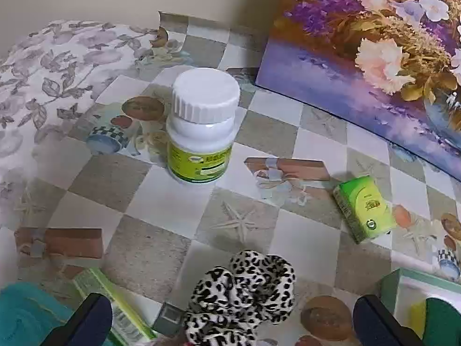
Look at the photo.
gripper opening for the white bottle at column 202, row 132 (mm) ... 54
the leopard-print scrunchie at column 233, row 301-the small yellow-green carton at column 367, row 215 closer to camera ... leopard-print scrunchie
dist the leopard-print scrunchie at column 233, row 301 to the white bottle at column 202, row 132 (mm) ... 125
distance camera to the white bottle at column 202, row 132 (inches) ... 8.1
